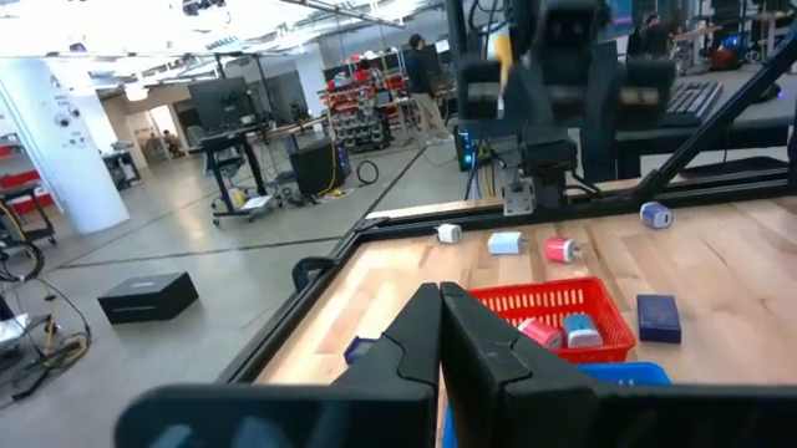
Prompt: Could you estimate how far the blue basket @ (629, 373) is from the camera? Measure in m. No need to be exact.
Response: 0.29 m

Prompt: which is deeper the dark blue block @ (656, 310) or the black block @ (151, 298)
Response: The black block

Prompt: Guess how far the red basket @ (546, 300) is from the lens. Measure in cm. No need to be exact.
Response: 43 cm

